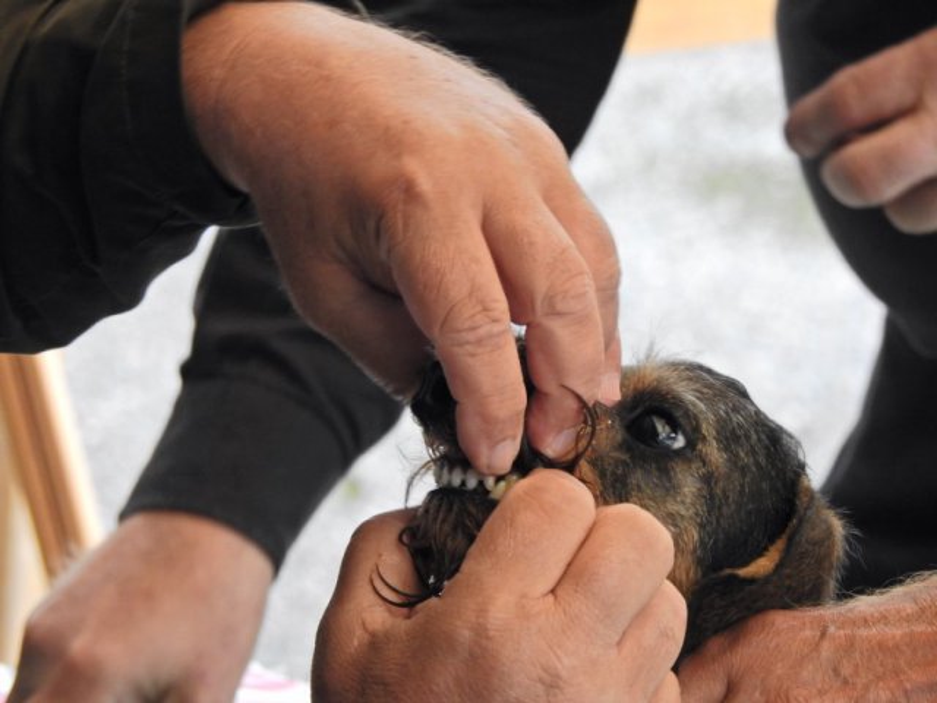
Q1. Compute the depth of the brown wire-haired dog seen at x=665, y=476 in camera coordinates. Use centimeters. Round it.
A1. 70 cm

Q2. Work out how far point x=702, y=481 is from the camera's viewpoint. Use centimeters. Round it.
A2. 71 cm

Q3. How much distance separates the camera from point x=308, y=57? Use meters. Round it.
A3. 0.66 m

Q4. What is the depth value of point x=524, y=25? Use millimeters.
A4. 930 mm

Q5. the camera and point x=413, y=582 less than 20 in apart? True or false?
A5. False

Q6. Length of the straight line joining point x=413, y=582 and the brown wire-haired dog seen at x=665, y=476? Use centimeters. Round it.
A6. 11 cm

